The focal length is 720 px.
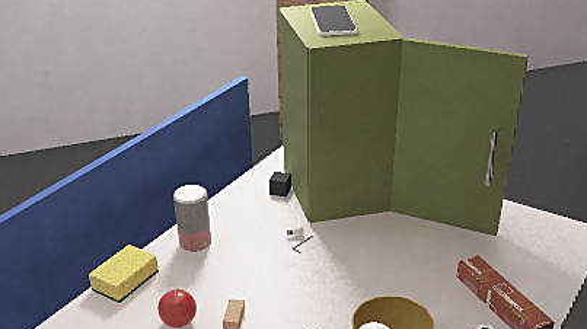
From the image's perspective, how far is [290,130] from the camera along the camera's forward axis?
157.7 cm

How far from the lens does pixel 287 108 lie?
1576mm

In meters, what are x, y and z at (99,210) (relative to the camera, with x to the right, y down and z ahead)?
(-0.412, 0.098, 1.524)

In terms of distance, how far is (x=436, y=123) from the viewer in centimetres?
140.9

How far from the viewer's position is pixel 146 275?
135.3 centimetres

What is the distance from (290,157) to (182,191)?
11.93 inches

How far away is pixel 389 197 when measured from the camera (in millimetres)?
1538

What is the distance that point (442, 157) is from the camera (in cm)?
143.8

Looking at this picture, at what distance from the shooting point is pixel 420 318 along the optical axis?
121.3cm

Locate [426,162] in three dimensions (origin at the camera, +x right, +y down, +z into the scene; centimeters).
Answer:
(26.6, -0.4, 145.8)

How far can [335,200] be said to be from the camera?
4.947 feet

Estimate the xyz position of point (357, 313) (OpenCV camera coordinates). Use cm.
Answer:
(10.8, 25.2, 120.7)

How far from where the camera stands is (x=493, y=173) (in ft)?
4.60
